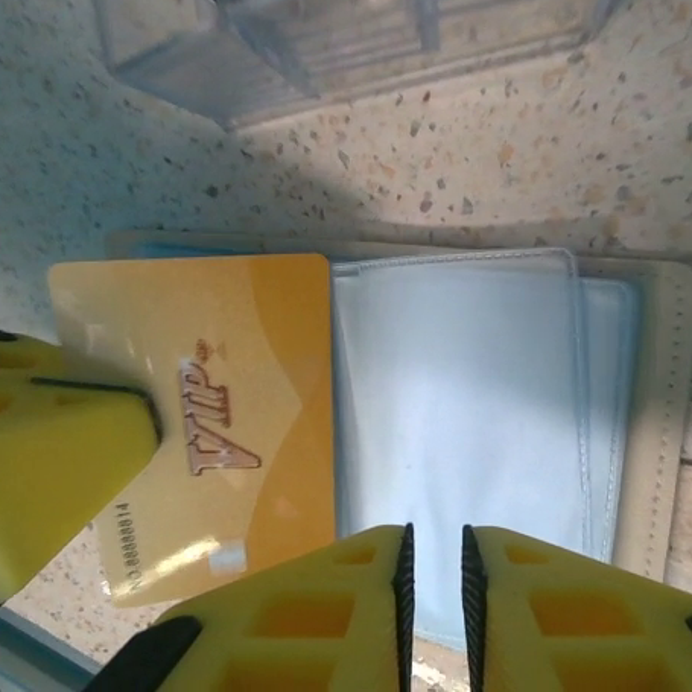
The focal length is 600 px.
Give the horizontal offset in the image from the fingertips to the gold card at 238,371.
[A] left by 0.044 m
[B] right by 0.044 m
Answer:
A
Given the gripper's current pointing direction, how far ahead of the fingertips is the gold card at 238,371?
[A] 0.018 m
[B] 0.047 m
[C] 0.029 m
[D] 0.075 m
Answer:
B
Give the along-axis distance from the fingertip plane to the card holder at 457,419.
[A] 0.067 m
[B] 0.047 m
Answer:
B
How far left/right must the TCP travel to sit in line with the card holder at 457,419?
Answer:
right by 0.005 m
